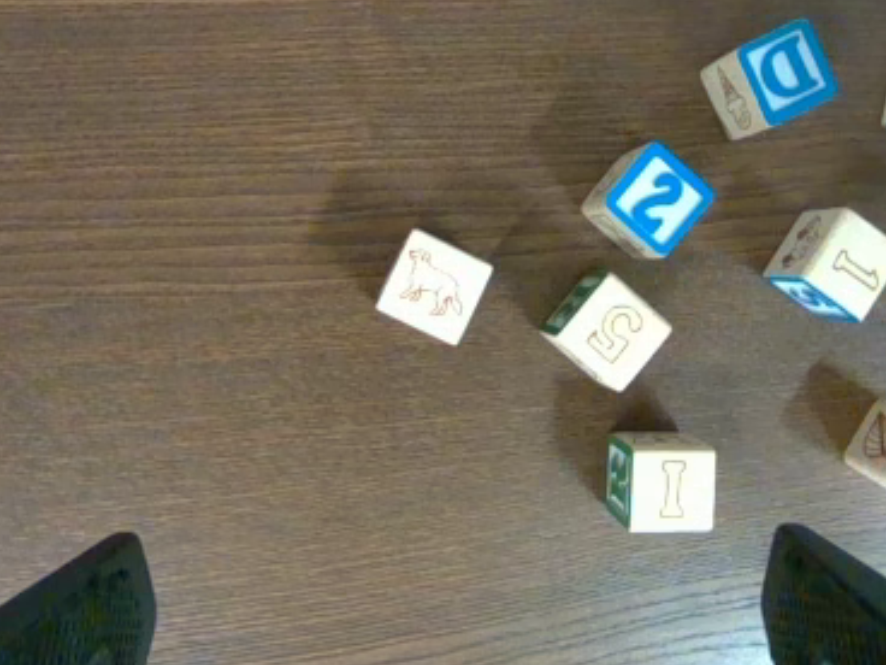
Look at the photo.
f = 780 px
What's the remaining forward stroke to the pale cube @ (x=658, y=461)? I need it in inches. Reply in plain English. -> Ignoring sideways offset, the pale cube @ (x=658, y=461) is ahead of the fingertips along the gripper's pointing direction by 5.9 in.
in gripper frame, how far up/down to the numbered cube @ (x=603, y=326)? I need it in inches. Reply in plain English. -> The up/down offset of the numbered cube @ (x=603, y=326) from the tool axis, in the tool frame, is 2.2 in down.
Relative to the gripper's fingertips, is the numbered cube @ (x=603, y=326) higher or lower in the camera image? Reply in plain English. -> In the camera image, the numbered cube @ (x=603, y=326) appears higher than the gripper's fingertips.
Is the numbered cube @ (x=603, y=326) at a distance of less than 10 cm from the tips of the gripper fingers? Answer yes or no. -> no
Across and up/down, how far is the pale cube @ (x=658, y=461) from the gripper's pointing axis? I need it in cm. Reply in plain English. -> In the gripper frame, pointing the fingers straight at the pale cube @ (x=658, y=461) calls for a shift of 6.9 cm right and 10.1 cm down.
